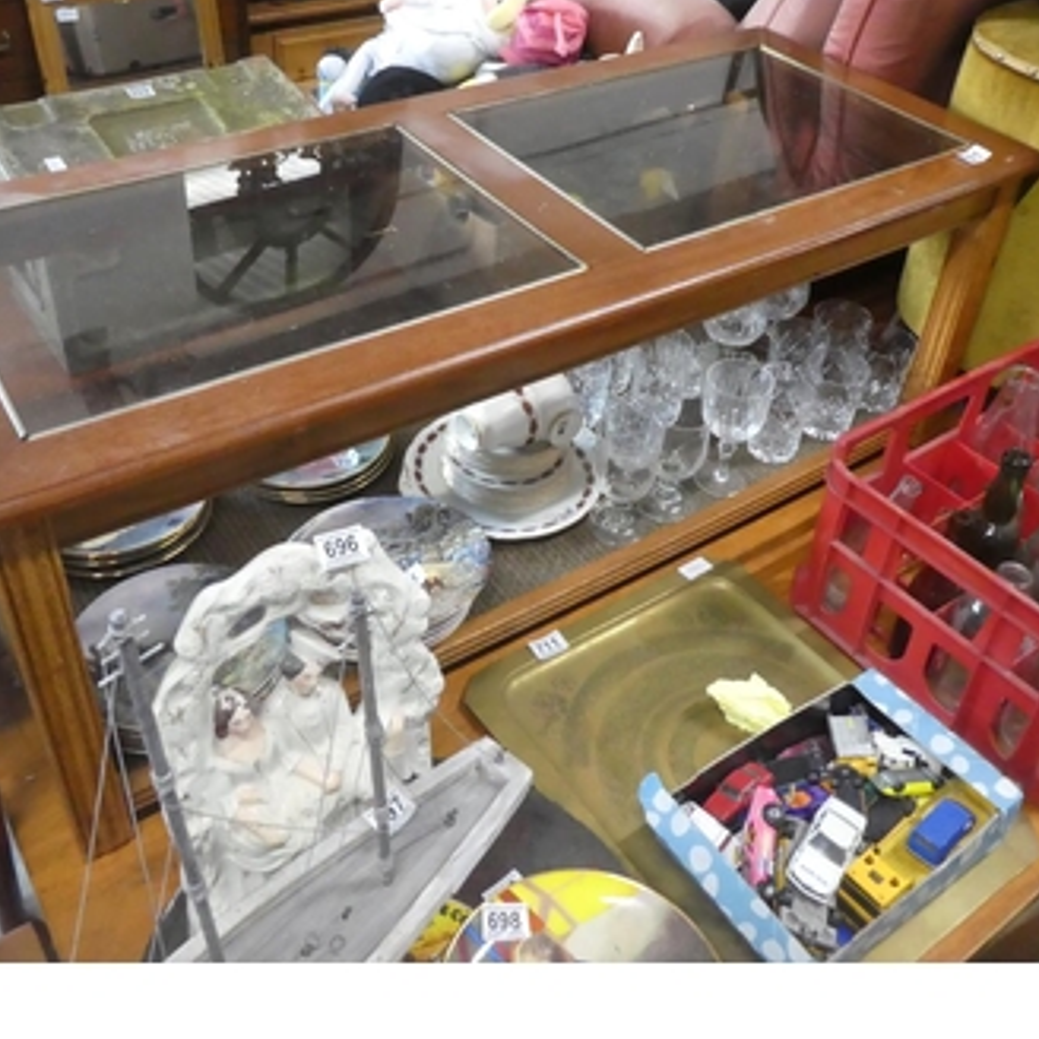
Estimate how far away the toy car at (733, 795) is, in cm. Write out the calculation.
Edges: (763, 763), (714, 820)
Real size ≈ 5.6 cm
Apparent size = √((763 - 714)² + (820 - 763)²) = 75 px
Focal length ≈ 1110 px
Distance = focal length · real size / apparent size = 1110 · 5.6 / 75 = 82.9 cm
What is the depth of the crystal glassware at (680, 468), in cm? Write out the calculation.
Edges: (699, 397), (662, 524)
Real size ≈ 14.2 cm
Apparent size = √((699 - 662)² + (524 - 397)²) = 132 px
Distance = focal length · real size / apparent size = 1110 · 14.2 / 132 = 119.4 cm
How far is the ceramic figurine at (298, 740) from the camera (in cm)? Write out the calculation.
Edges: (172, 775), (429, 600)
Real size ≈ 19.9 cm
Apparent size = √((429 - 172)² + (775 - 600)²) = 311 px
Distance = focal length · real size / apparent size = 1110 · 19.9 / 311 = 71.0 cm
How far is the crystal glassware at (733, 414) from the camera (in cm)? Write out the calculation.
Edges: (731, 353), (731, 491)
Real size ≈ 15.1 cm
Apparent size = 491 - 353 = 138 px
Distance = focal length · real size / apparent size = 1110 · 15.1 / 138 = 121.5 cm
